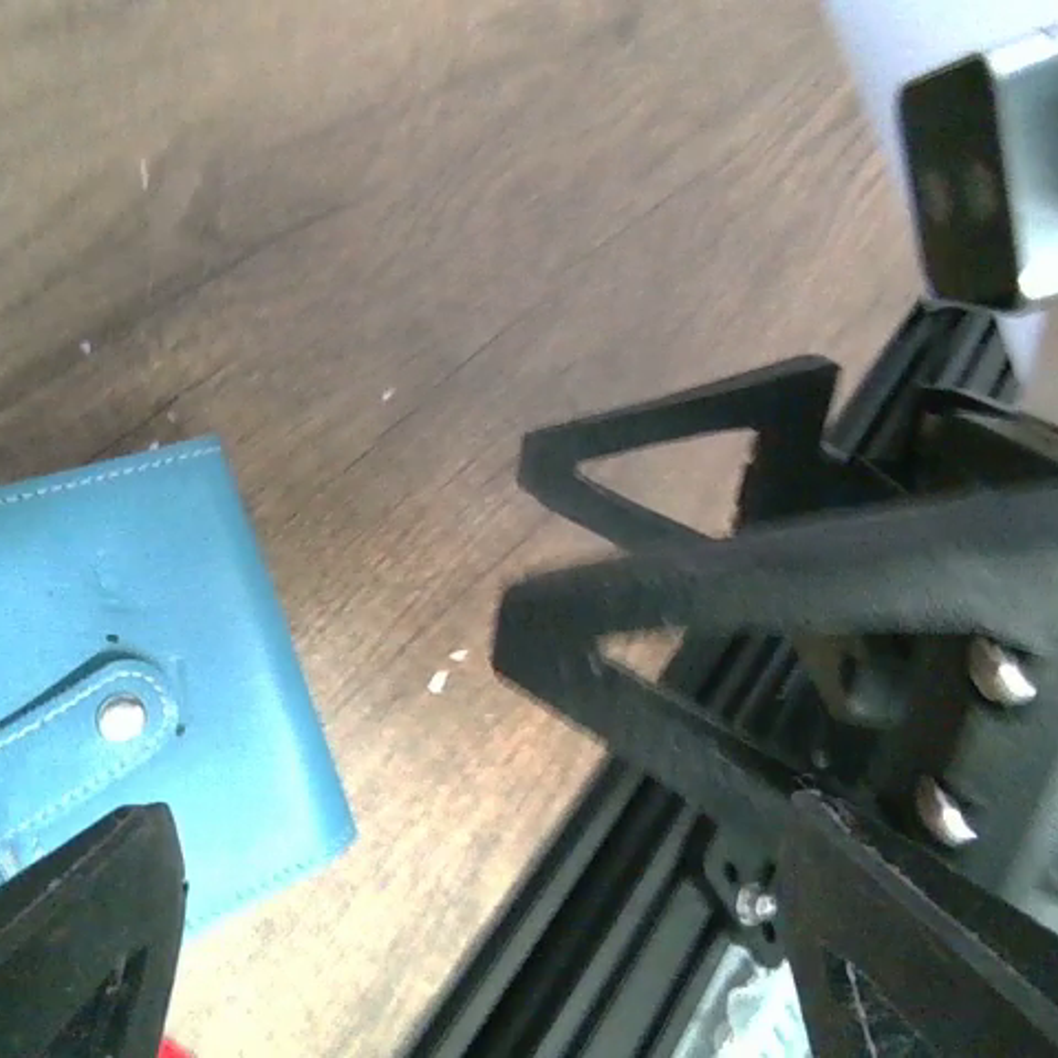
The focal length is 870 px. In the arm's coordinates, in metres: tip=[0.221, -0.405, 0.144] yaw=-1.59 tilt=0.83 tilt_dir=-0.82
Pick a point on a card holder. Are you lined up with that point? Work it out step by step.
Card holder: at (106, 633)
Going straight down, the gripper lands at: (157, 748)
Offset right in the image ≈ -0.010 m
Offset up in the image ≈ 0.025 m
Image right, in the arm's axes = (cos(yaw), sin(yaw)) = (cos(-1.59), sin(-1.59)) = (-0.019, -1.000)
Image up, in the arm's axes = (-sin(yaw), cos(yaw)) = (1.000, -0.019)
Move = offset right × image right + offset up × image up = -0.010 × (-0.019, -1.000) + 0.025 × (1.000, -0.019) = (0.025, 0.010) m
Goal = tip + move = (0.221, -0.405) + (0.025, 0.010) = (0.246, -0.395) m
Distance to move = √(0.025² + 0.010²) = 0.027 m
Lined up (within 0.02 m)? 0.027 ≥ 0.02, so no
